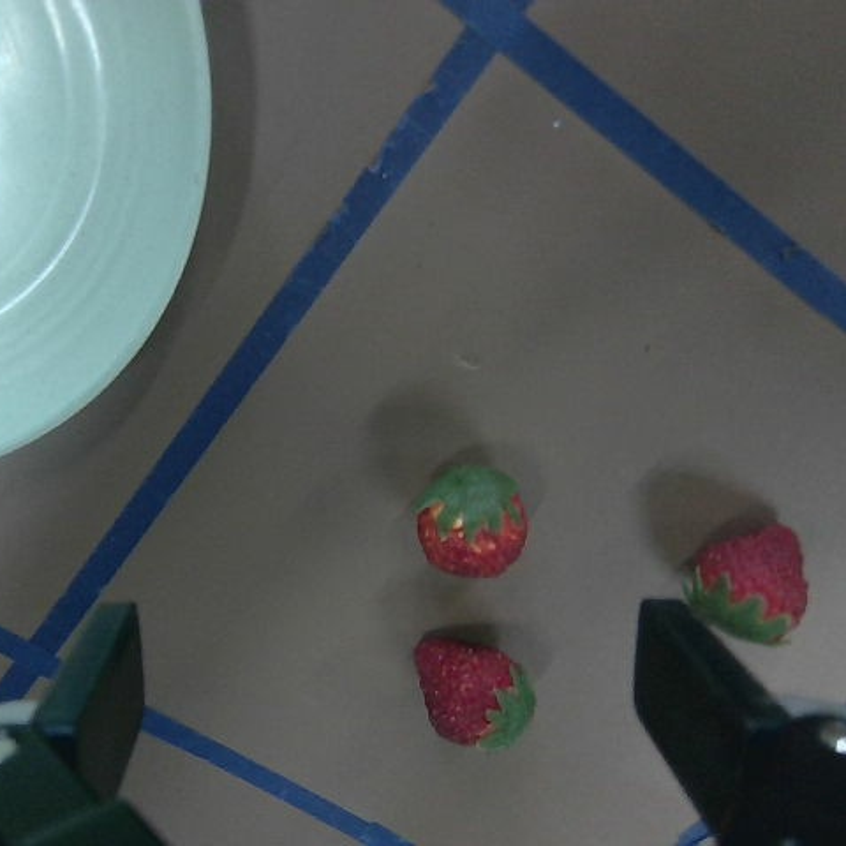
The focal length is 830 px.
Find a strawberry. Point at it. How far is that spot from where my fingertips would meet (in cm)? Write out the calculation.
Where the fingertips would meet: pixel (385, 621), depth: about 15.9 cm
Strawberry: pixel (748, 589), depth: about 23.5 cm
Ahead = object depth - fingertip depth = 23.5 - 15.9 = 7.6 cm
Right of the fingertips: about 10.9 cm
Down from the fingertips: about 0.9 cm
Distance = sqrt(ahead^2 + right^2 + down^2) = sqrt(7.6^2 + 10.9^2 + 0.9^2) = 13.3 cm
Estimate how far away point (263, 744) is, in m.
0.289
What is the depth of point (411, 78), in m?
0.205
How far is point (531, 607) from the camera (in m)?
0.266
